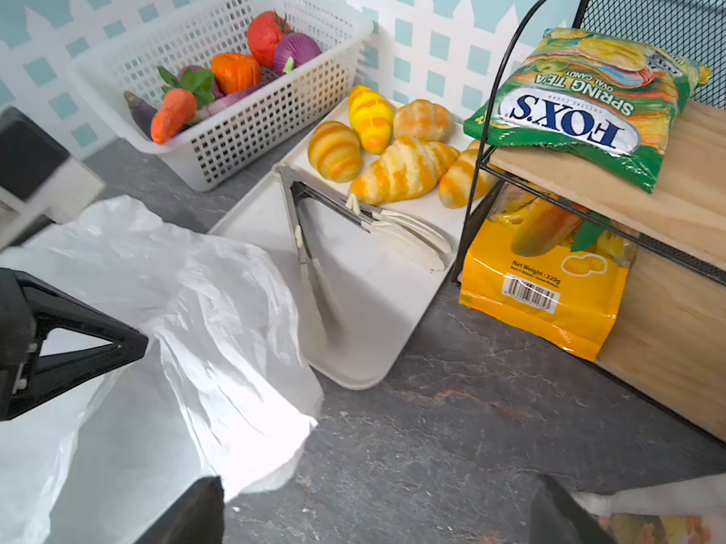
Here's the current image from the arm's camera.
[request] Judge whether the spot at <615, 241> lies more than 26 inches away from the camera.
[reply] No
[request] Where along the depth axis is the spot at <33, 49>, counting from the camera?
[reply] 22.2 inches
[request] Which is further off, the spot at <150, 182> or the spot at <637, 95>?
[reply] The spot at <150, 182>
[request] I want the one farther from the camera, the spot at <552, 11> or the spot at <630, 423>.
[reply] The spot at <552, 11>
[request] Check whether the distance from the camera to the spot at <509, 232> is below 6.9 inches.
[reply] No
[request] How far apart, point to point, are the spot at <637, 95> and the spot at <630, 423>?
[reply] 10.1 inches
